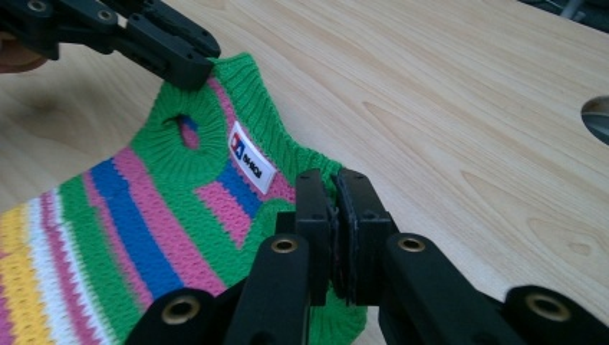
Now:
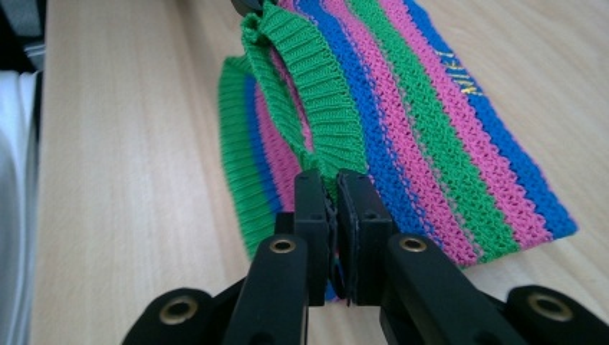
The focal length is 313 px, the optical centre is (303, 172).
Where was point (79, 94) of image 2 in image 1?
out of view
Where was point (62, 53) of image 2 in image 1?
out of view
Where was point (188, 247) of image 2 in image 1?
out of view
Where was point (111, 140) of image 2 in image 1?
out of view
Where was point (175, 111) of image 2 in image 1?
out of view
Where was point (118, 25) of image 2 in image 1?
out of view
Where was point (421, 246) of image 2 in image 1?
on the gripper
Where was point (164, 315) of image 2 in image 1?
on the gripper
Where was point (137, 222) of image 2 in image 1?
out of view
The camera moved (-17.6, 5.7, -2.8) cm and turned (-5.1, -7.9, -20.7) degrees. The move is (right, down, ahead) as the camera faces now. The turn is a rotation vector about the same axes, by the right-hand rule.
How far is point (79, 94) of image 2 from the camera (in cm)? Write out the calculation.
Match in image 1: out of view, so can't triangulate
Depth by eye: about 19.4 cm
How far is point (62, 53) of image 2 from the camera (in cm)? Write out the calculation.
Match in image 1: out of view, so can't triangulate
Depth by eye: about 21.1 cm
